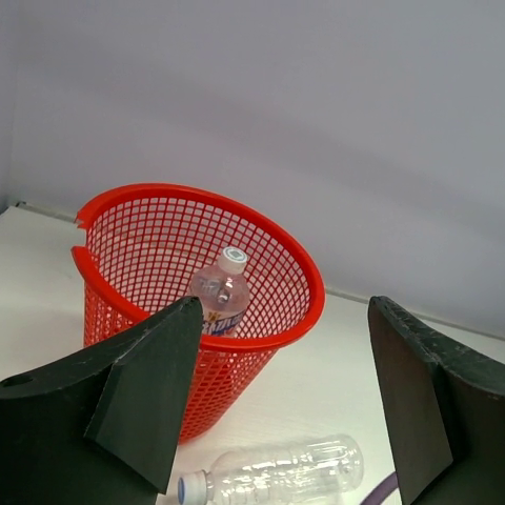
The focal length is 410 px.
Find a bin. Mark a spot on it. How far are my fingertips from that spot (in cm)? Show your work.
Where the fingertips would meet: at (283, 303), depth ≈ 14.9 cm
Bin: at (128, 242), depth ≈ 46.3 cm
Ahead = object depth - fingertip depth = 46.3 - 14.9 = 31.4 cm
Right of the fingertips ≈ -18.7 cm
Down from the fingertips ≈ -3.4 cm
Total distance = sqrt(ahead^2 + right^2 + down^2) = sqrt(31.4^2 + (-18.7)^2 + (-3.4)^2) = 36.7 cm
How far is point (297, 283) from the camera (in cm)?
47.5
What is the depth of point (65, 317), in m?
0.538
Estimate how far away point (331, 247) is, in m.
0.834
